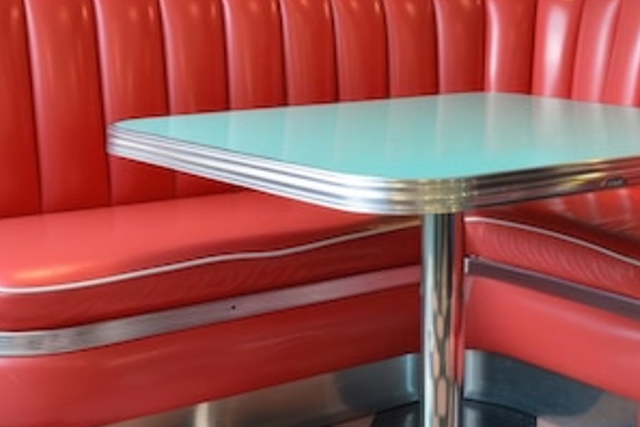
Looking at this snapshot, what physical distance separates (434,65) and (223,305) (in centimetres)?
110

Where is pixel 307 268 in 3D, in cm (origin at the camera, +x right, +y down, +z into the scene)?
(-3, 12, 279)

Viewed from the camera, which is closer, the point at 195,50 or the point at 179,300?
the point at 179,300

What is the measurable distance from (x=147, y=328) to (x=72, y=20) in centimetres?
81

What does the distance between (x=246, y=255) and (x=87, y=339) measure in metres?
0.37

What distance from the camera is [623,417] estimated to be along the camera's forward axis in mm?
2759

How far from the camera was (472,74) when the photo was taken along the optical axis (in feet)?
11.5

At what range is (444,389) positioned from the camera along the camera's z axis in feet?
7.36

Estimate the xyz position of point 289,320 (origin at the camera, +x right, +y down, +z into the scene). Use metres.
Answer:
(-0.07, 0.23, 2.80)

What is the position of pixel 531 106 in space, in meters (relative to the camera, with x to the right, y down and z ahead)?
(0.46, -0.23, 2.72)

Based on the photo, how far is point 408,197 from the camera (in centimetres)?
174

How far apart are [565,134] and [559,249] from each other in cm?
56

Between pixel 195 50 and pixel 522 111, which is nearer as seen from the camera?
pixel 522 111

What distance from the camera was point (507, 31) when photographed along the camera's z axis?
351 cm

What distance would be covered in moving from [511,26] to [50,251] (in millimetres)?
1529

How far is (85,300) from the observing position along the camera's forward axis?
249 centimetres

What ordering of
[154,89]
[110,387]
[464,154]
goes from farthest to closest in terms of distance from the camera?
[154,89]
[110,387]
[464,154]

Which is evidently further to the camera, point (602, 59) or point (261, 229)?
point (602, 59)

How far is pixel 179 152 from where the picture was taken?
2187mm

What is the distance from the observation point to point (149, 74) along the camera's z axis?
10.1ft

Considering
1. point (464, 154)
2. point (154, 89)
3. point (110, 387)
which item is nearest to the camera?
point (464, 154)

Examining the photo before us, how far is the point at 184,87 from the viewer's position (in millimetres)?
3121

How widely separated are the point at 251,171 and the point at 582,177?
0.51 metres
